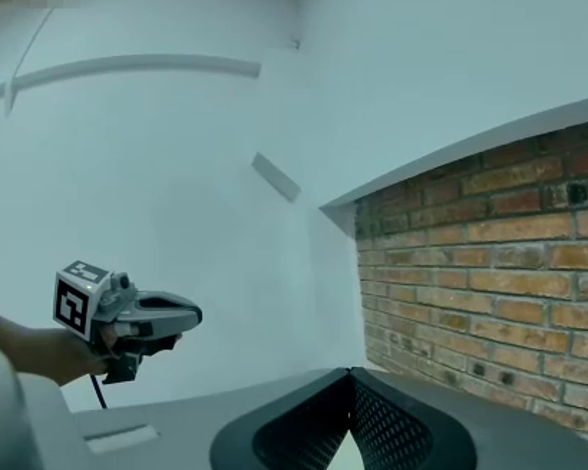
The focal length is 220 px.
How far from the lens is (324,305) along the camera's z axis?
0.817m

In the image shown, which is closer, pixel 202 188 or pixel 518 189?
pixel 518 189

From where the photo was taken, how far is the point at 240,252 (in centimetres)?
89.0

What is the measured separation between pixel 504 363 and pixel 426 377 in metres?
0.279

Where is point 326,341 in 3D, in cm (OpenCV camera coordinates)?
(11.5, 42.7, 79.8)

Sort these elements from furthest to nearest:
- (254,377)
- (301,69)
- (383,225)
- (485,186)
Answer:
(301,69) > (254,377) > (383,225) > (485,186)

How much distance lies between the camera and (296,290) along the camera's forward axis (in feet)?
3.017

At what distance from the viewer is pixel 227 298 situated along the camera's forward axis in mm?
851

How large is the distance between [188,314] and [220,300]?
2.042ft

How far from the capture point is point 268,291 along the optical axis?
898 mm

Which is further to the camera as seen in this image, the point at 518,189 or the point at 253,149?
the point at 253,149

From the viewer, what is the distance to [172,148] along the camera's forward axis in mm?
866

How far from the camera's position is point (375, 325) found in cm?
76.1

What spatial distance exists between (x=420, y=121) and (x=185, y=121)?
910 millimetres

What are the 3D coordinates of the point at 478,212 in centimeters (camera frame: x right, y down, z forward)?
(41.6, -6.8, 38.8)

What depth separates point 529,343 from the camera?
0.241 m

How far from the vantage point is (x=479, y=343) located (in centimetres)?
35.7

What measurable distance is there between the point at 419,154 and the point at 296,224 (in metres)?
0.610

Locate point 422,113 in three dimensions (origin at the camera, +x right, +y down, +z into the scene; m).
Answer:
(0.243, -0.259, 0.370)

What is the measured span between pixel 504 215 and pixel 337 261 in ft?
2.010

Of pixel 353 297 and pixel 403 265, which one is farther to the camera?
pixel 353 297

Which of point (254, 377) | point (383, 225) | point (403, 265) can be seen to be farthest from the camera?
point (254, 377)

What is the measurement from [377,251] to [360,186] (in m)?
0.267
